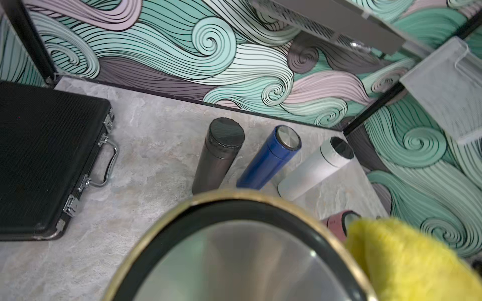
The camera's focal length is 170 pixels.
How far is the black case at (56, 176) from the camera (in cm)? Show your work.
True size ≈ 31.1 cm
Endpoints: (56, 90), (56, 238)
Apparent size = 238 - 90 = 148 px
Distance = focal length · true size / apparent size = 170 · 31.1 / 148 = 35.7 cm
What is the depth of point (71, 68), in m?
0.512
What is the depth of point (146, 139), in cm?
47.7
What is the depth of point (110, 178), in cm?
39.1
